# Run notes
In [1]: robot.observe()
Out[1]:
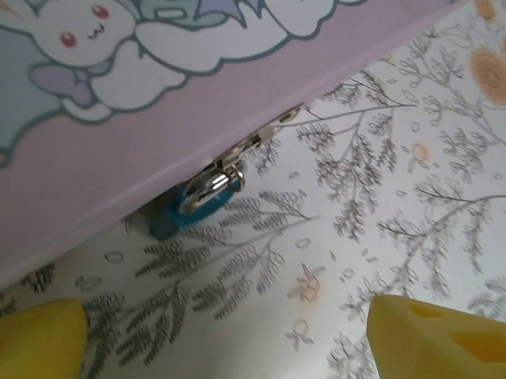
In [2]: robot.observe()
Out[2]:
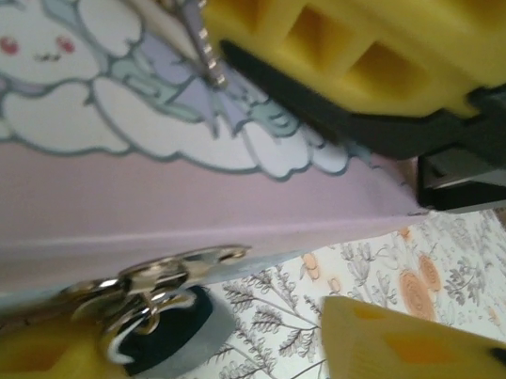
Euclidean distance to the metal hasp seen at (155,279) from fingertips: 4 cm
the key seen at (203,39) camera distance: 6 cm
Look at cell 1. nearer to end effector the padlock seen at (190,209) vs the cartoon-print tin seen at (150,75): the padlock
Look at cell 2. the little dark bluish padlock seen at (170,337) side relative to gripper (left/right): left
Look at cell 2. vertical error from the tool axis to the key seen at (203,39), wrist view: 7 cm up
